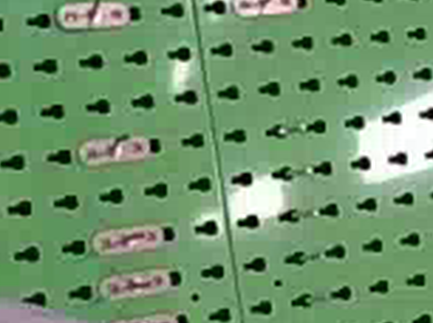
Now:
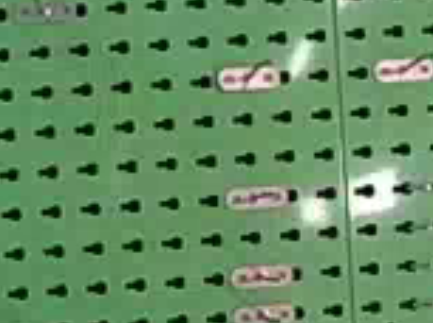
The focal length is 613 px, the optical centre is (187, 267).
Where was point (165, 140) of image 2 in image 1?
[1, 89]
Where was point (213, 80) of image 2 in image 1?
[53, 18]
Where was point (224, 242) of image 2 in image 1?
[82, 203]
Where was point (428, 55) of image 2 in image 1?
out of view
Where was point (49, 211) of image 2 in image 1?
out of view
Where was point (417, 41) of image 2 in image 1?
out of view
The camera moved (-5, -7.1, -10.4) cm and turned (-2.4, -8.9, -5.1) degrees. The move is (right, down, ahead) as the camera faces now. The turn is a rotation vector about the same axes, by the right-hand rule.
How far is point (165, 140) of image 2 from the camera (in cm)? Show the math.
Match in image 1: (1, 89)
Lens distortion: small
Without the rotation = (1, 89) rotated by (2.4, 8.9, 5.1) degrees = (116, 56)
Shift in y = 56 - 140 = -84 px
Pixels from centre = 56 - 267 = -211 px
Depth = (focal length * move down - pixels from centre * move ahead) / shift = (613 * (-7.1) - (-211) * (-10.4)) / (-84) = (-4352.3 - 2194.4) / (-84) = -6546.7 / (-84) = 77.9 cm
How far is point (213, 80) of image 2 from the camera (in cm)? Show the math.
Match in image 1: (53, 18)
Lens distortion: small
Without the rotation = (53, 18) rotated by (2.4, 8.9, 5.1) degrees = (172, -14)
Shift in y = -14 - 80 = -94 px
Pixels from centre = -14 - 267 = -281 px
Depth = (focal length * move down - pixels from centre * move ahead) / shift = (613 * (-7.1) - (-281) * (-10.4)) / (-94) = (-4352.3 - 2922.4) / (-94) = -7274.7 / (-94) = 77.4 cm
